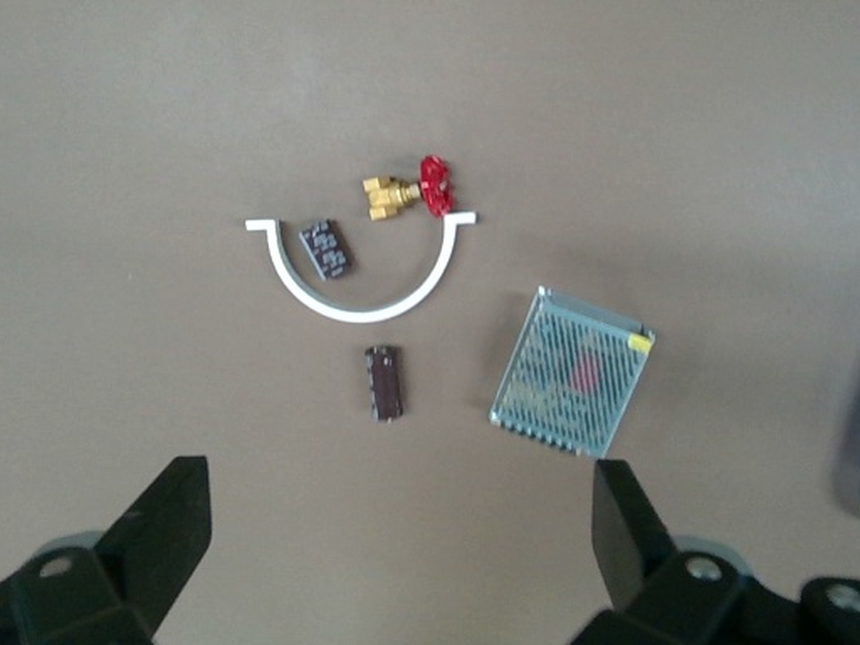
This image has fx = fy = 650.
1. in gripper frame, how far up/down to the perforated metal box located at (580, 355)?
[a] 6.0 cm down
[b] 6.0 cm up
[a]
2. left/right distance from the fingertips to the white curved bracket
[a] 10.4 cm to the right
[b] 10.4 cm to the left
[b]
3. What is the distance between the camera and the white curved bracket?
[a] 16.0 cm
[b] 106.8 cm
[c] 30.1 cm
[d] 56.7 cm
[d]
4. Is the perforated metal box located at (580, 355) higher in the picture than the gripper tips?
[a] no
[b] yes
[b]
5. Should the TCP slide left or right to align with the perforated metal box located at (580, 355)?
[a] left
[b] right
[b]
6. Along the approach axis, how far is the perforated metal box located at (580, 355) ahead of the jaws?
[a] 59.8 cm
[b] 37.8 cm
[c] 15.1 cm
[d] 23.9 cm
[b]
